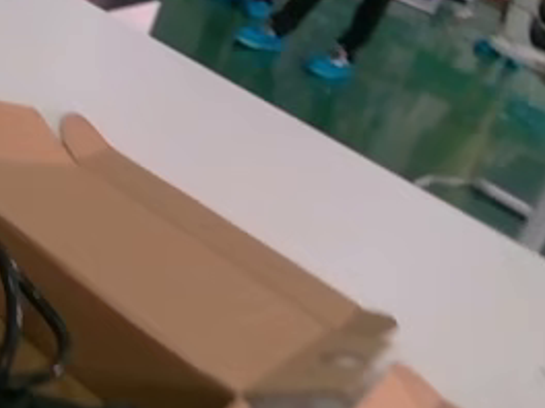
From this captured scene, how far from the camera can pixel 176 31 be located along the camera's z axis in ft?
9.040

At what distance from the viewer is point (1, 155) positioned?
51.2 cm

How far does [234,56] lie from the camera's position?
9.026 ft

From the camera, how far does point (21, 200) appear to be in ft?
1.524

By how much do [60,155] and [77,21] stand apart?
32.3 centimetres

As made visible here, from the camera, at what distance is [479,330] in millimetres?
612

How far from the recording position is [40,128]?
1.881ft

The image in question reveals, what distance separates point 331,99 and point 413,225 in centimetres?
206.0

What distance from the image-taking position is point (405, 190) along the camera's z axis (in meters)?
0.781

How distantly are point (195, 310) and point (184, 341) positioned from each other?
0.053m

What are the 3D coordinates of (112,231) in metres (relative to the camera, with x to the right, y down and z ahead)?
(-0.100, 0.017, 0.508)

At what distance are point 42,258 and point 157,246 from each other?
12.3cm

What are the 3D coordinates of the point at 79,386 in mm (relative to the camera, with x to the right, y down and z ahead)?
(-97, 91, 415)

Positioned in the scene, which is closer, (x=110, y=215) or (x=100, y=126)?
(x=110, y=215)

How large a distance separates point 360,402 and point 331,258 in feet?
0.734

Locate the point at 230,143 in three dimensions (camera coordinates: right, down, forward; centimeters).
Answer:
(-3.9, -5.6, 73.2)

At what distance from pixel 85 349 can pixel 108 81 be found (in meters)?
0.393

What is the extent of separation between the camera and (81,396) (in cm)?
41.0

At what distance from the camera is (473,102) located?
3357 mm
